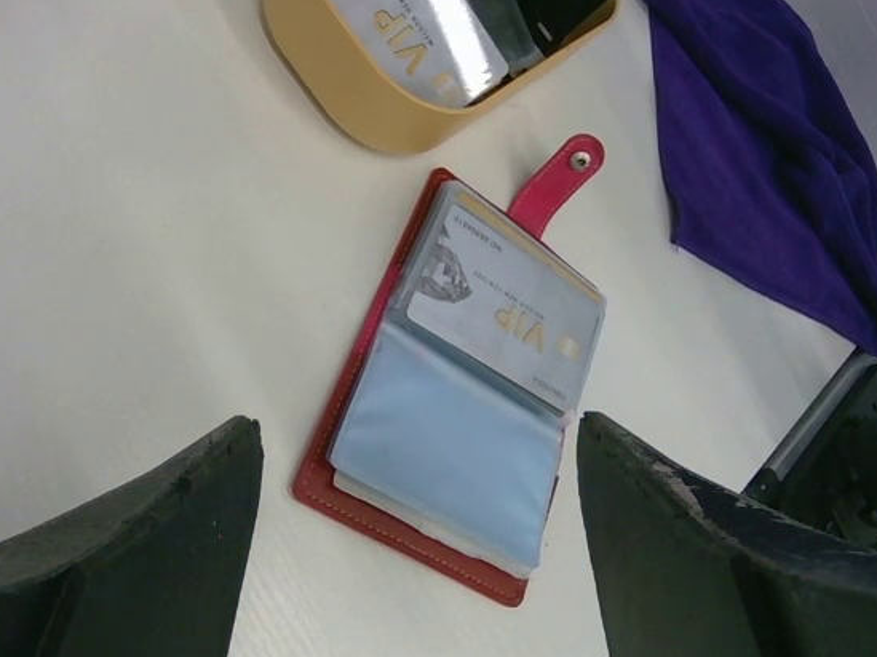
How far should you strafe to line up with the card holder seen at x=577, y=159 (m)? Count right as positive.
+0.073

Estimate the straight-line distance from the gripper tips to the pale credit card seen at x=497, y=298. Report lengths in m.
0.141

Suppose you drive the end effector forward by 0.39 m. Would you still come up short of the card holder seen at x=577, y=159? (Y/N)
N

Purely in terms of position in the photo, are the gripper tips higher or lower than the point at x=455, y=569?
higher

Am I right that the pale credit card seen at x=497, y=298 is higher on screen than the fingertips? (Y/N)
Y

